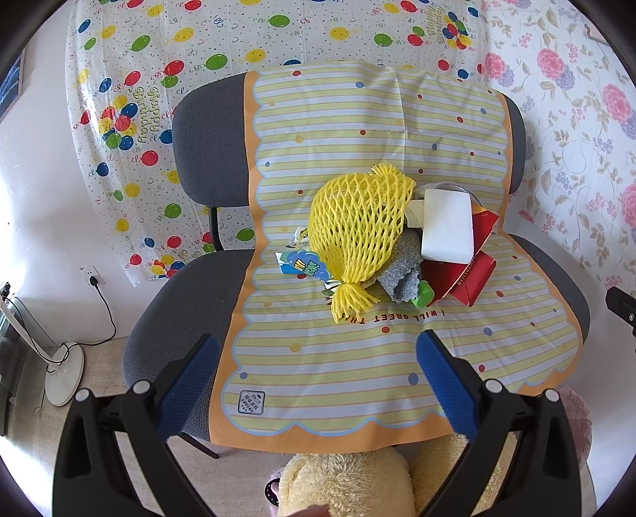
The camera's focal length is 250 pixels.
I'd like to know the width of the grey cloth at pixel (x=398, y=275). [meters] I'd put it at 0.04 meters.
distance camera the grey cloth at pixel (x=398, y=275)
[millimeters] Maybe 279 millimeters.
